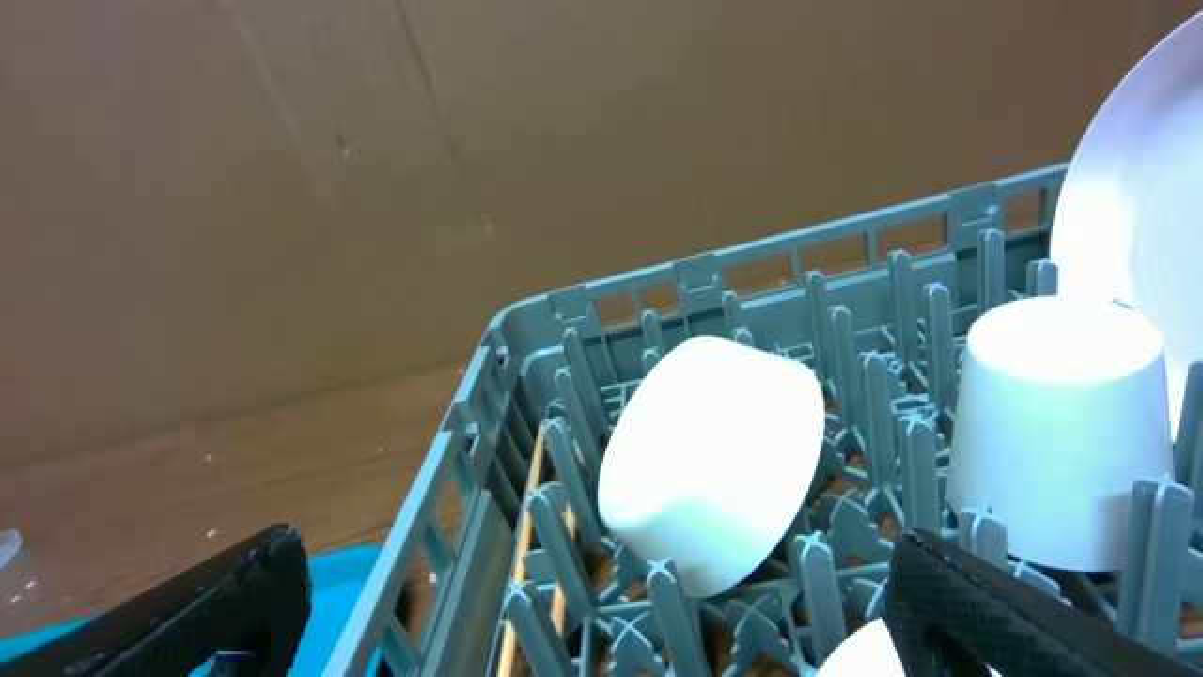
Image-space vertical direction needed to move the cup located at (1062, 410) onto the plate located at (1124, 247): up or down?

up

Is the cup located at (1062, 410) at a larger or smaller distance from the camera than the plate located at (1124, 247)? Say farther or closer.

closer

